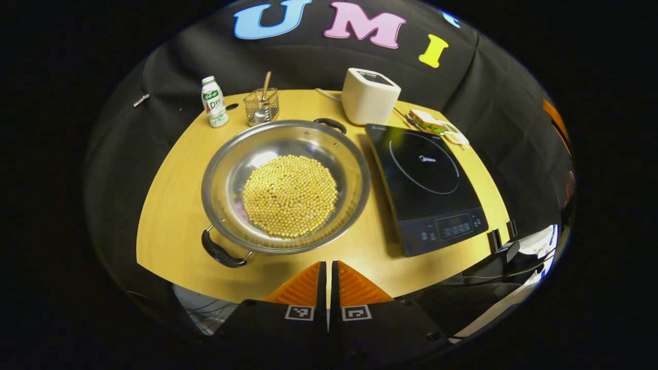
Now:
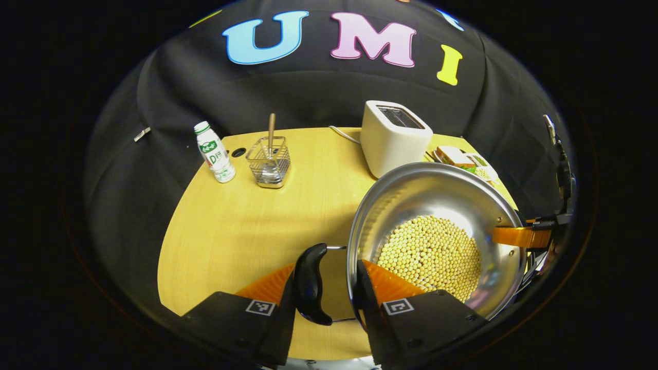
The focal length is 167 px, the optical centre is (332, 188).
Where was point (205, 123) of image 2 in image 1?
[212, 77]
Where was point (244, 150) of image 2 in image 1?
[237, 104]
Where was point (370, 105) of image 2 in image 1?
[351, 70]
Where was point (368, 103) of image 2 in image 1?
[350, 69]
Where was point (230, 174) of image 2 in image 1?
[224, 119]
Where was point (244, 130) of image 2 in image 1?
[238, 91]
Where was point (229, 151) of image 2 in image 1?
[225, 104]
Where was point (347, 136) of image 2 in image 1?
[330, 96]
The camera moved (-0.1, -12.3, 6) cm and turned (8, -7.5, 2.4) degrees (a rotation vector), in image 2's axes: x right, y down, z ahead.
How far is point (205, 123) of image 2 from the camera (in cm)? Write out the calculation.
Same point in image 1: (212, 77)
Lens distortion: too large to triangulate
Depth by eye ≈ 29.7 cm
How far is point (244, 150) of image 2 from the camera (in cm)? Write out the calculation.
Same point in image 1: (237, 104)
Lens distortion: too large to triangulate
Depth by eye ≈ 52.2 cm
